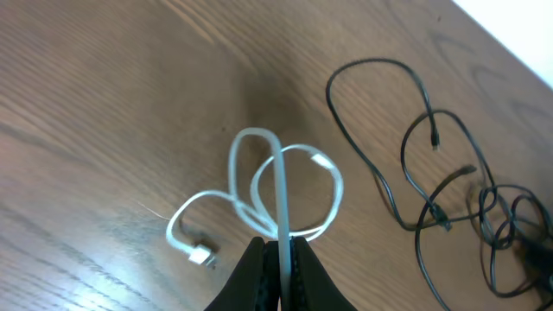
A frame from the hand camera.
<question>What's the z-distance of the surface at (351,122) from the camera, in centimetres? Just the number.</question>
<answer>36.6</answer>
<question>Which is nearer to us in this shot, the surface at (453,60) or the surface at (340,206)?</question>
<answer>surface at (340,206)</answer>
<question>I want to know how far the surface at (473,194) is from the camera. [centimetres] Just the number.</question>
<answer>41.6</answer>
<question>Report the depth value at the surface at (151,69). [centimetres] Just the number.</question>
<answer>29.4</answer>
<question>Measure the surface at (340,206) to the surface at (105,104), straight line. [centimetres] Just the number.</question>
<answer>27.6</answer>
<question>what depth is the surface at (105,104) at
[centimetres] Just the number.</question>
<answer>27.3</answer>
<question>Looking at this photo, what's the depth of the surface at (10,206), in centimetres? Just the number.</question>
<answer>23.4</answer>
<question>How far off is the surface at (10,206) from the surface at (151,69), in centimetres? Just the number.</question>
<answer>17.2</answer>
